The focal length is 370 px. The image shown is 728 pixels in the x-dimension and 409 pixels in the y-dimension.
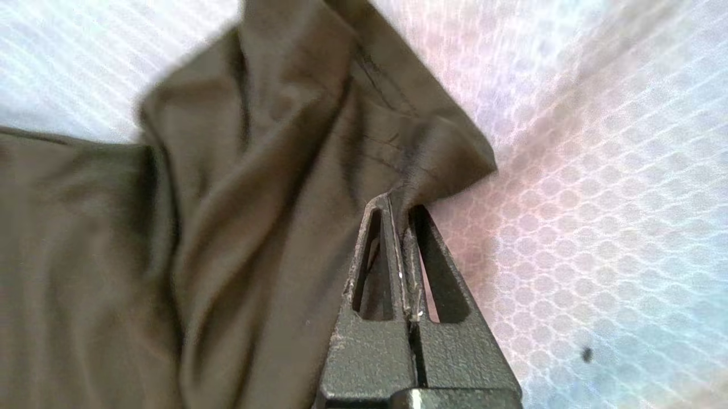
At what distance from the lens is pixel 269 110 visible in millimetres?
158

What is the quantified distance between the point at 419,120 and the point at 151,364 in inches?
6.22

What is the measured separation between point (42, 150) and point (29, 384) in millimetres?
114

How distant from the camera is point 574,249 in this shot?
14.4 centimetres

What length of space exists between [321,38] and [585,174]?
4.67 inches

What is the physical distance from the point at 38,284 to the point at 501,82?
0.24 metres

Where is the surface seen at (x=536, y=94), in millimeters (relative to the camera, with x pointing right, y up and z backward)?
(69, 46, -148)

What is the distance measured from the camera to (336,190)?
0.15 m

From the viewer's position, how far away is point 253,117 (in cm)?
16.4

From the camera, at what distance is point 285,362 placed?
0.15 m

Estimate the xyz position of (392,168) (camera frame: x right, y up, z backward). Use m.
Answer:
(0.011, 0.015, -0.147)

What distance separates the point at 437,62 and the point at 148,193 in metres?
0.15

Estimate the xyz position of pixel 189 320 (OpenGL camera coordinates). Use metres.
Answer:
(-0.079, -0.051, -0.163)

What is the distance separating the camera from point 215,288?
15.6 centimetres

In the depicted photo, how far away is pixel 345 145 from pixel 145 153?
0.331 feet

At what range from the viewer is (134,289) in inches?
6.47

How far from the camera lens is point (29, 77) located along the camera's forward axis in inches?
7.76

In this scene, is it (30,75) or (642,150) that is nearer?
(642,150)

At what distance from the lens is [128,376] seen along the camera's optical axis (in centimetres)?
16.9

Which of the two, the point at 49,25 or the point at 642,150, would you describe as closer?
the point at 642,150
